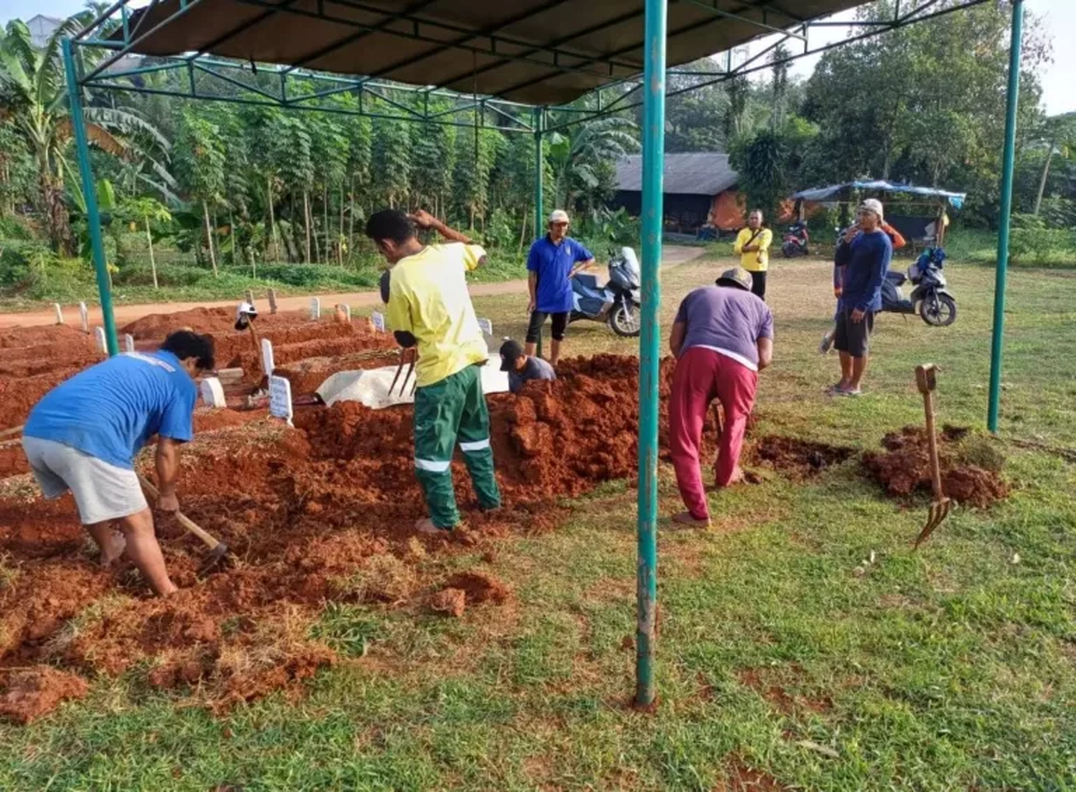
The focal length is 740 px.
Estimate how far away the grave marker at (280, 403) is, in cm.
571.1
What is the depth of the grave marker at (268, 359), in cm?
700.0
